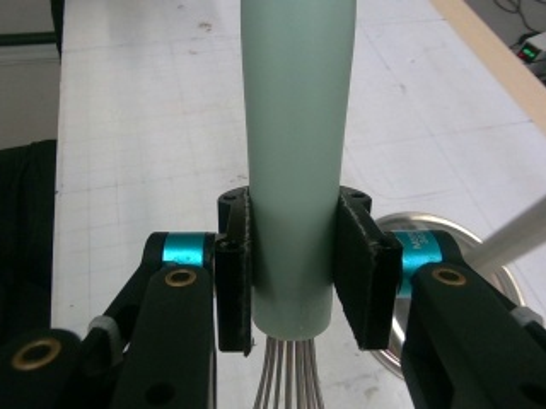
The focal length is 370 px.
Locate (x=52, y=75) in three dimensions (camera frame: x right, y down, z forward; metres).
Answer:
(-0.788, -0.460, 1.271)

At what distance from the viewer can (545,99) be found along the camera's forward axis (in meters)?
0.461

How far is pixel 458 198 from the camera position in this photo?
36.0 cm

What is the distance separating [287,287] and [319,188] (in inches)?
0.98

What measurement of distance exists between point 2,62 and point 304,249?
1640 mm

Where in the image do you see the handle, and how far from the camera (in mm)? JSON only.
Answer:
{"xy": [297, 154], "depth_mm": 80}

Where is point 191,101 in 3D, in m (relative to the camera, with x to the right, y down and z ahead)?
(-0.086, -0.110, 0.390)

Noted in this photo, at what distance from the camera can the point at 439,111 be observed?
1.396ft

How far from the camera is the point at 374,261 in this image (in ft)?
0.232

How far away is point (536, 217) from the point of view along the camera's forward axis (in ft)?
0.658

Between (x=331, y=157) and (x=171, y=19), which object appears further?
(x=171, y=19)

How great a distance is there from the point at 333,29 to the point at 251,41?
17mm

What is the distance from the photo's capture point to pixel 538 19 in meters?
1.882

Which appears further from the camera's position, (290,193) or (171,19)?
(171,19)

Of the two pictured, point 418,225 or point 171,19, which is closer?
point 418,225

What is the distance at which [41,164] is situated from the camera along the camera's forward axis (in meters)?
0.459

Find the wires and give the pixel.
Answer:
[284,379]

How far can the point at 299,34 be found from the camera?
0.245 feet

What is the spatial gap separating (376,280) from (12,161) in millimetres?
531
